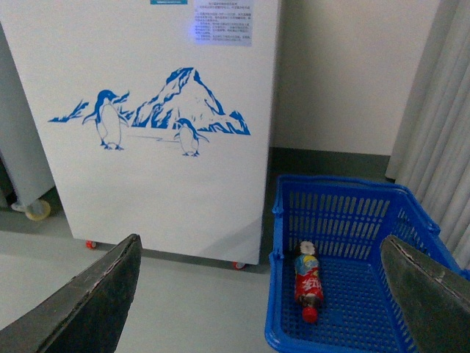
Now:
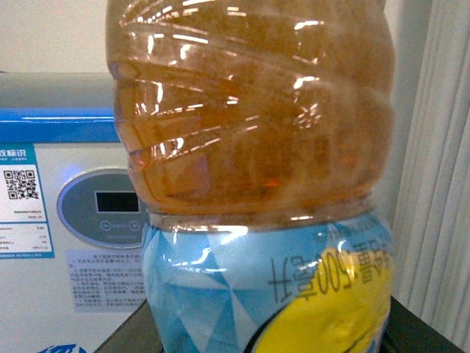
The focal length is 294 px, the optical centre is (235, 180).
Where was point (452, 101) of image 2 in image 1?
out of view
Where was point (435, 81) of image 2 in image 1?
out of view
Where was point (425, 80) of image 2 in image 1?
out of view
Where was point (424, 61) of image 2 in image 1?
out of view
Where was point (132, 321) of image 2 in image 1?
on the gripper
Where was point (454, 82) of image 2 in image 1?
out of view
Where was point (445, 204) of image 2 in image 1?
out of view
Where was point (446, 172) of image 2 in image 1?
out of view
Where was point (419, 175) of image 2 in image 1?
out of view
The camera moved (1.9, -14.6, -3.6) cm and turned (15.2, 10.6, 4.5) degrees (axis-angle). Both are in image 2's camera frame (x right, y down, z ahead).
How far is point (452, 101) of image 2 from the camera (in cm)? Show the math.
Same point in image 1: out of view, so can't triangulate
Depth ≈ 53.8 cm
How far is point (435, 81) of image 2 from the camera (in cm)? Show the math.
Same point in image 1: out of view, so can't triangulate
Depth ≈ 55.0 cm
